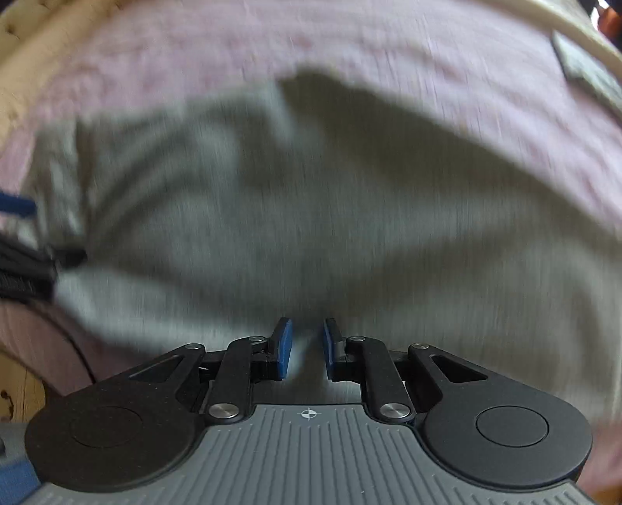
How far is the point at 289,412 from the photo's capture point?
57 millimetres

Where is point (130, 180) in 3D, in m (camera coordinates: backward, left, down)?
(-0.167, 0.122, -0.054)

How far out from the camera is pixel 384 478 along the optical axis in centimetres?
3.8

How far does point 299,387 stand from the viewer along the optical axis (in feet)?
0.443

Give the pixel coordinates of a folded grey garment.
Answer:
(586, 74)

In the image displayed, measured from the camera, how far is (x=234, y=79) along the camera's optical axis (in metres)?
0.233

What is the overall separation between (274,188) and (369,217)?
5.9cm

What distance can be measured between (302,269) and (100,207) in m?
0.151

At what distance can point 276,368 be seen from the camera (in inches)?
3.52

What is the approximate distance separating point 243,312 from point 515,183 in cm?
20.9

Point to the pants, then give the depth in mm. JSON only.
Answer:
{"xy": [311, 194], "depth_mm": 169}

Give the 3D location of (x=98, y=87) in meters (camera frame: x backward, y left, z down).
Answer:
(-0.260, 0.282, -0.232)

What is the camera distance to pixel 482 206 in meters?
0.165

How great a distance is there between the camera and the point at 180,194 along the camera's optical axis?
168 millimetres

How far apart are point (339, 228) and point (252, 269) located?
0.055 m

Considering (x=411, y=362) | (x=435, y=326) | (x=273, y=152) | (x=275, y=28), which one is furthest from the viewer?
(x=275, y=28)

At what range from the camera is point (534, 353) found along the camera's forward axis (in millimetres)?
142

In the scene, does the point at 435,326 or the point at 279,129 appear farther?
the point at 279,129

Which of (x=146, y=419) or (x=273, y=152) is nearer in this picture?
(x=146, y=419)
